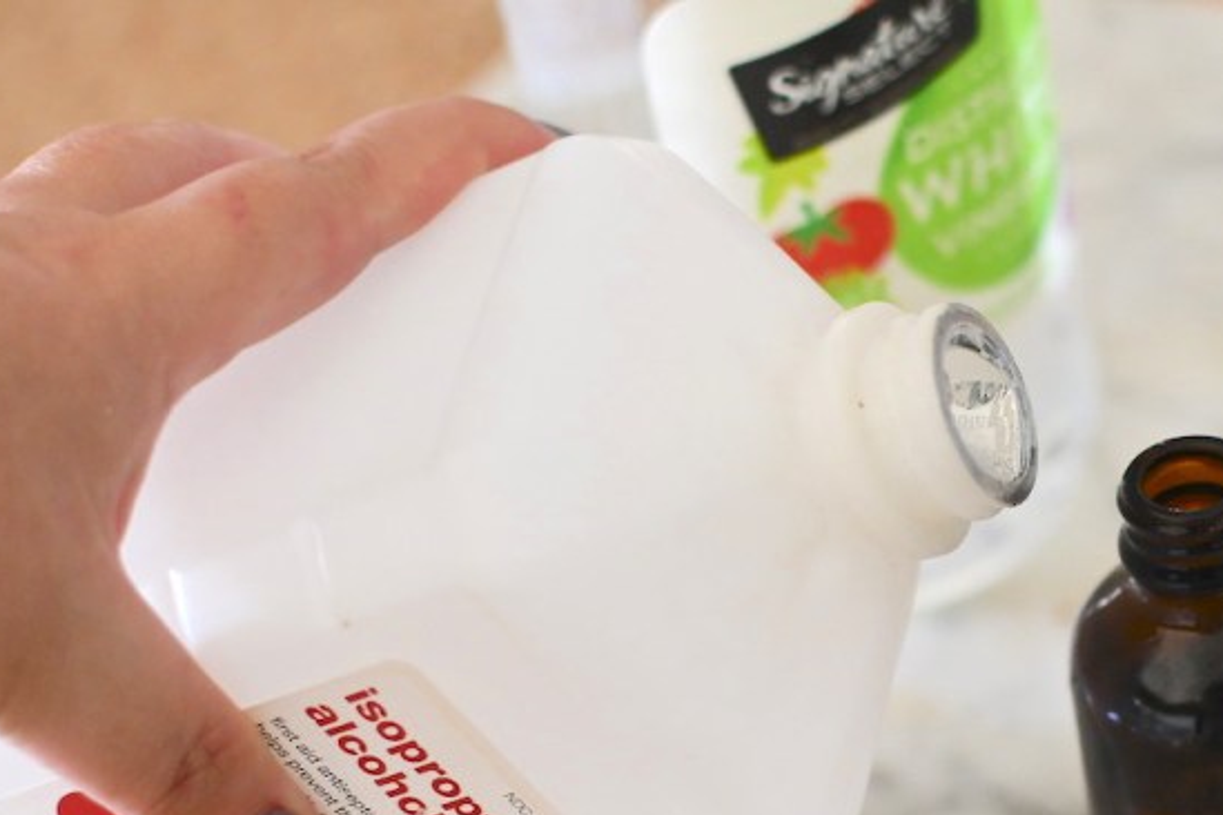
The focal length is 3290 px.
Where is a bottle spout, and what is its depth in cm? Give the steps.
Position in the image: (921, 421)
Edge pixels: (861, 306), (974, 522)
Apparent size = √((974 - 861)² + (522 - 306)²) = 244 px
Actual size ≈ 3.1 cm
Depth = focal length · actual size / apparent size = 3290 · 3.1 / 244 = 41.8 cm
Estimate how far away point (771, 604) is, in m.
0.41
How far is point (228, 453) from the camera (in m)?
0.41
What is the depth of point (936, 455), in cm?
41.0
